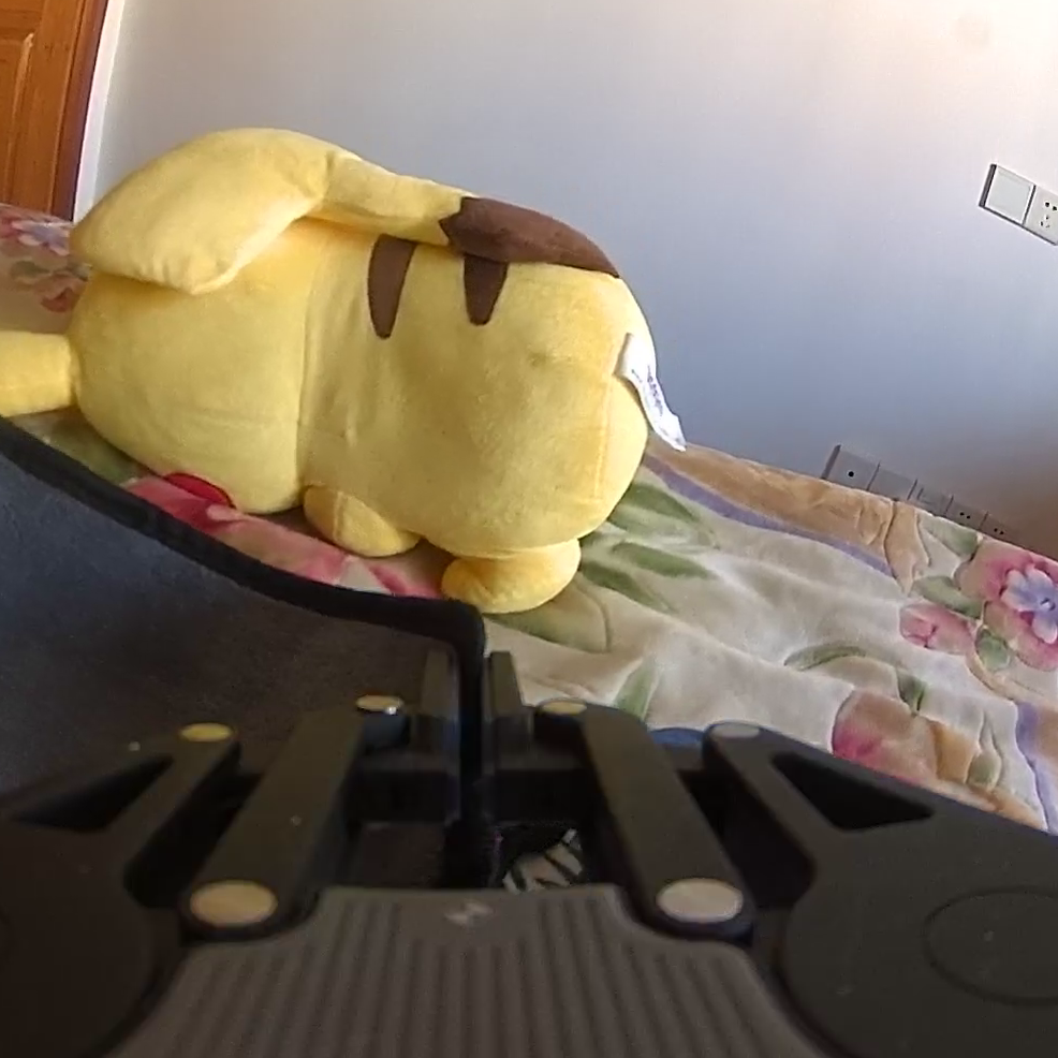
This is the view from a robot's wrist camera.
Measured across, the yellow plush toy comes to 21.9 cm.
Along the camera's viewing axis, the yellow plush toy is 44.9 cm out.
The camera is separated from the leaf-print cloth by 53.1 cm.
